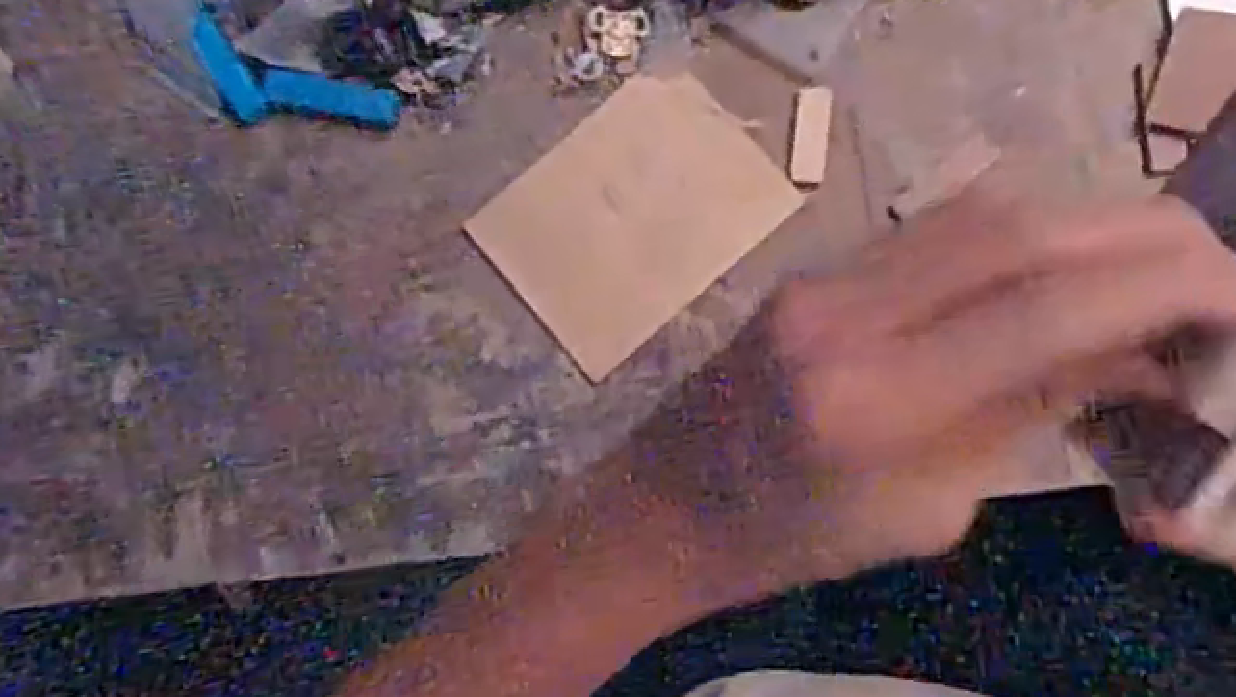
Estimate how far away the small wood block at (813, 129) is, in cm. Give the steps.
Edges: (815, 86), (804, 186)
True size ≈ 6.0 cm
Size in pixels = √((815 - 804)² + (186 - 86)²) = 101 px
Focal length ≈ 1070 px
Depth = focal length × true size / size in pixels = 1070 × 6.0 / 101 = 63.6 cm
